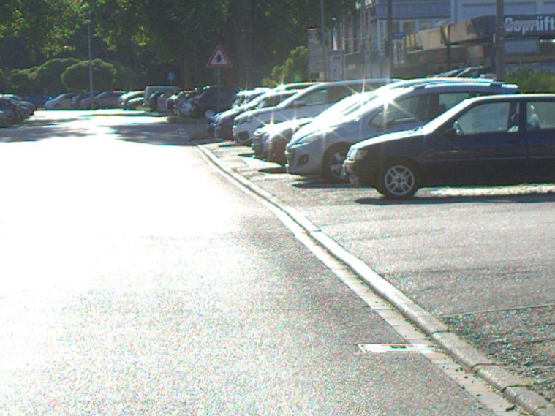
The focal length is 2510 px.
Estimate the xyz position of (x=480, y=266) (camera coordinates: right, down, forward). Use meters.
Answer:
(1.79, 0.51, 22.25)

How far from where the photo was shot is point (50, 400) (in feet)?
43.4

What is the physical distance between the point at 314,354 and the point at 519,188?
1766 cm

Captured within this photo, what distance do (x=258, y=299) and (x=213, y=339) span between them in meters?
3.14

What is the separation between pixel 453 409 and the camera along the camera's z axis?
42.8 ft

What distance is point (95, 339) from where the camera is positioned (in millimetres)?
16791

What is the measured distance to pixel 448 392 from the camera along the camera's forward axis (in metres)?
13.9

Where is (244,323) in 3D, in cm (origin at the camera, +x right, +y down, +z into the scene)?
(-24, 83, 1810)

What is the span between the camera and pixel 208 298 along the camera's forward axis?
789 inches

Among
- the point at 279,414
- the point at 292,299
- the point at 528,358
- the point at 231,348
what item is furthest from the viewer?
the point at 292,299

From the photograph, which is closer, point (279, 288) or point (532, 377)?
point (532, 377)

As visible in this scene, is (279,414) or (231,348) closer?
(279,414)

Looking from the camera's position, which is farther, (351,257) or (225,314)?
(351,257)

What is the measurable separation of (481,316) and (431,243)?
7701 millimetres

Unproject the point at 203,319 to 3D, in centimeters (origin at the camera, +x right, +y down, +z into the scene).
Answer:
(-54, 81, 1834)

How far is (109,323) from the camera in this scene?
1806cm

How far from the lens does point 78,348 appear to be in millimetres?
16203

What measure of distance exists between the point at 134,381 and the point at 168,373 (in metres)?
0.50

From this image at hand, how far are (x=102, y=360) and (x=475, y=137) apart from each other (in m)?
18.1

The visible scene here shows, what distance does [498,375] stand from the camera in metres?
14.5

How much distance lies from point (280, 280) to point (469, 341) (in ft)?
18.9

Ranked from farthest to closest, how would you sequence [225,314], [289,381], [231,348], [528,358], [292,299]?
[292,299]
[225,314]
[231,348]
[528,358]
[289,381]

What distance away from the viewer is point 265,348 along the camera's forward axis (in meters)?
16.4
